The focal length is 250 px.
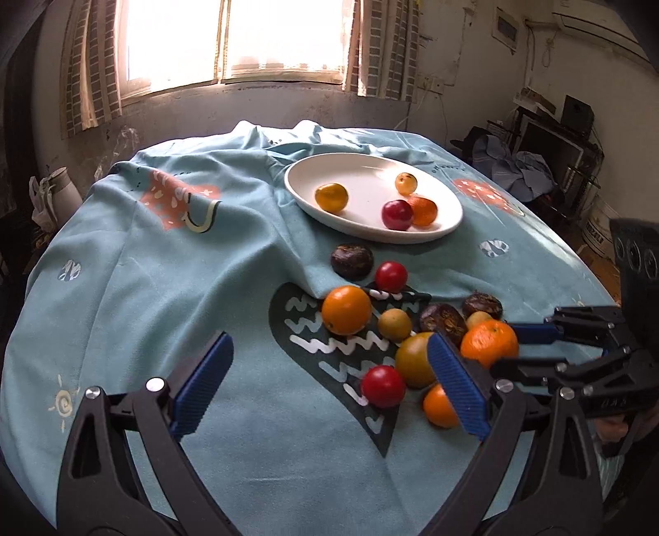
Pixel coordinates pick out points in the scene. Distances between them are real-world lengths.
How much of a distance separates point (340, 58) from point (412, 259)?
1.089 meters

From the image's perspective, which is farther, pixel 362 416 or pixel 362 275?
pixel 362 275

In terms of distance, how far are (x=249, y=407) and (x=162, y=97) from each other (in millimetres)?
1189

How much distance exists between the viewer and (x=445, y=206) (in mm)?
350

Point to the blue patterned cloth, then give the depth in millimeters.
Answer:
(164, 268), 217 millimeters

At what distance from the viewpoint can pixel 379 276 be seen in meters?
0.226

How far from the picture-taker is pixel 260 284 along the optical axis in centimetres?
20.6

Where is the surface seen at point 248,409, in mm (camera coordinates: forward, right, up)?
(142, -54, -99)

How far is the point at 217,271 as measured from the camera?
8.84 inches

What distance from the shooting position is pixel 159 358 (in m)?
0.153

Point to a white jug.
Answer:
[62, 193]

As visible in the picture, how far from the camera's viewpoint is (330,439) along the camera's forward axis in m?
0.133

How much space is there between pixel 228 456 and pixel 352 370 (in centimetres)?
10.9

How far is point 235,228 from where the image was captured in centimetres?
24.6

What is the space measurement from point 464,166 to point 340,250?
1.637ft

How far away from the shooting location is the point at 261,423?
13.6 cm

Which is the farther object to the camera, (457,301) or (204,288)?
(457,301)

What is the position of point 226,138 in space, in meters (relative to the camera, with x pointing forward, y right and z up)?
(0.541, -0.257, 0.305)

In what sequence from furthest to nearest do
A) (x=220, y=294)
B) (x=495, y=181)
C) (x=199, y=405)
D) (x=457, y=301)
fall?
(x=495, y=181), (x=457, y=301), (x=220, y=294), (x=199, y=405)
